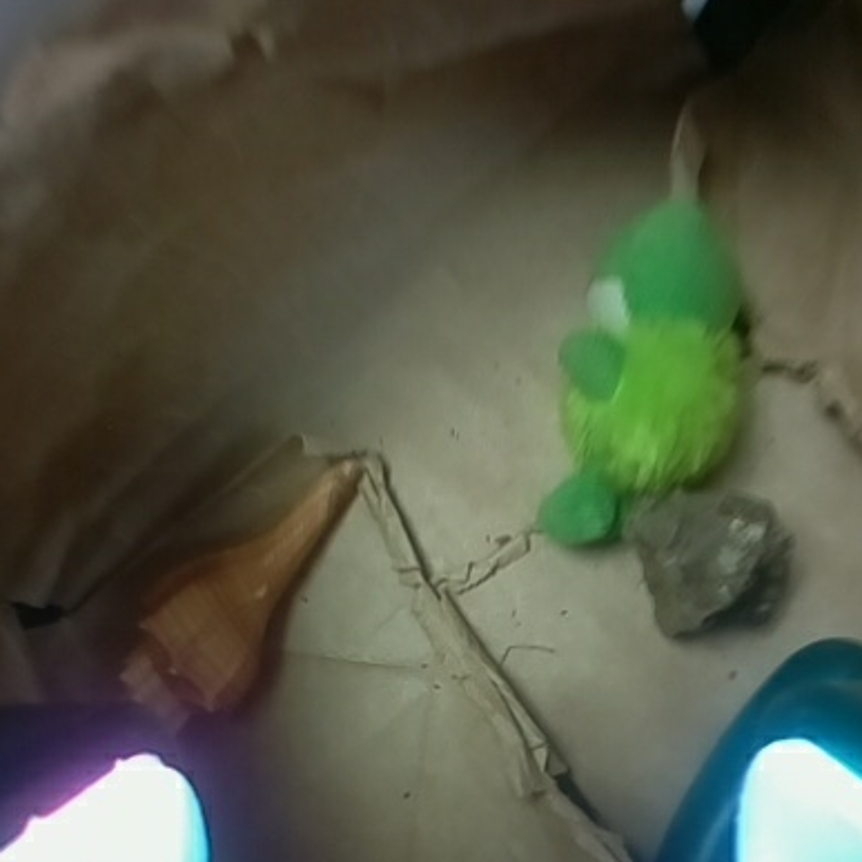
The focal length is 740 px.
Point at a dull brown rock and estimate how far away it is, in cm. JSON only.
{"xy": [713, 564], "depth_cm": 15.0}
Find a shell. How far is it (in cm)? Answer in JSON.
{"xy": [234, 600], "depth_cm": 18.3}
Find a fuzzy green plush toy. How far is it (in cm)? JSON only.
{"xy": [658, 375], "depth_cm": 15.3}
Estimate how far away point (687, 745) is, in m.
0.17
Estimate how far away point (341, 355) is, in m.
0.21
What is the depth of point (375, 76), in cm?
16.7
